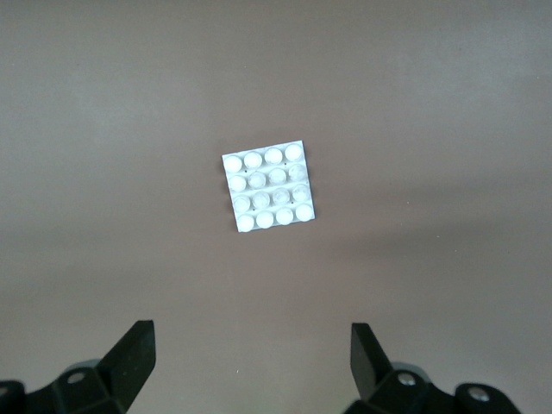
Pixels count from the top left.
The distance of the surface at (165, 384) from the surface at (226, 60) is about 575 millimeters.
In this image, the depth of the surface at (367, 265) is roughly 565 millimeters.
Measured in 3D, the distance from the surface at (104, 234) to the surface at (490, 132) is 641 millimeters.
The range from the camera to the surface at (104, 234) is 552 millimeters.
The surface at (102, 194) appears at a camera distance of 537 millimeters.
The distance separating the surface at (311, 322) and the surface at (367, 265) is roughly 141 millimeters.
